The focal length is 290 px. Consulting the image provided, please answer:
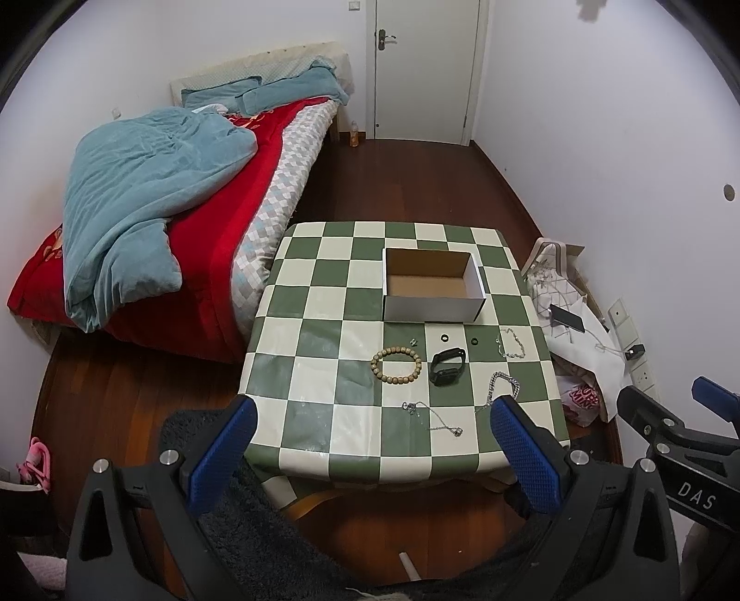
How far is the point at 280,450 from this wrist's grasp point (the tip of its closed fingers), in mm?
331

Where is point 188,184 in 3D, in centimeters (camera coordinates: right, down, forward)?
(-52.8, -37.2, 62.5)

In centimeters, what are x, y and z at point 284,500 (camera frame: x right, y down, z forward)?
(-15.7, 33.3, 40.9)

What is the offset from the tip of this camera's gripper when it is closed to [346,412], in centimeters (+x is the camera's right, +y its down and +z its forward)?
(-3.9, 11.7, 28.9)

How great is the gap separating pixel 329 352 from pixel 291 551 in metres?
0.328

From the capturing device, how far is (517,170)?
4.757 ft

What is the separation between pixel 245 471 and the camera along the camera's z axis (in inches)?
13.51

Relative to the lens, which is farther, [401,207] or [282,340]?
[401,207]

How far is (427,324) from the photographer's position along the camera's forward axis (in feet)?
1.690

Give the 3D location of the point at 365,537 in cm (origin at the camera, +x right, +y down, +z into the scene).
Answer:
(-1.8, 62.0, 60.6)

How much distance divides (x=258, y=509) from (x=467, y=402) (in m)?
0.357

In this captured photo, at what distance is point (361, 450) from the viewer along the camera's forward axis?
1.258ft

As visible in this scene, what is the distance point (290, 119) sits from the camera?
1.195 metres

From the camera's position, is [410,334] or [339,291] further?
[339,291]

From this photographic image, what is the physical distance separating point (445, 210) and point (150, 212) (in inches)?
55.56

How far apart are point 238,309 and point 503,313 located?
574mm

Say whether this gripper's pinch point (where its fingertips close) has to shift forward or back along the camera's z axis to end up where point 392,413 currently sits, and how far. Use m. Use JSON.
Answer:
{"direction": "forward", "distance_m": 0.288}

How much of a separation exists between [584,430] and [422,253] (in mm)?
891

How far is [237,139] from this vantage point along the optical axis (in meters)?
0.780

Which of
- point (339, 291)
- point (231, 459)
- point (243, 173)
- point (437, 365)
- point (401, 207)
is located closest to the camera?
point (231, 459)

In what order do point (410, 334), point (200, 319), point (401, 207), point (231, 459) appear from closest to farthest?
point (231, 459) < point (410, 334) < point (200, 319) < point (401, 207)

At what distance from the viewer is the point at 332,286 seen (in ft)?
1.858

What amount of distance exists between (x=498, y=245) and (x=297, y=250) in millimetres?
497

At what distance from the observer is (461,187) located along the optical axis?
5.467 ft

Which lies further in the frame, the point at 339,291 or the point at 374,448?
the point at 339,291

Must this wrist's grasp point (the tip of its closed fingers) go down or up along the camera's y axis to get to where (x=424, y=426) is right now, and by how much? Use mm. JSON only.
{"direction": "down", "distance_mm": 138}

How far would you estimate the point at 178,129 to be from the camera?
850 millimetres
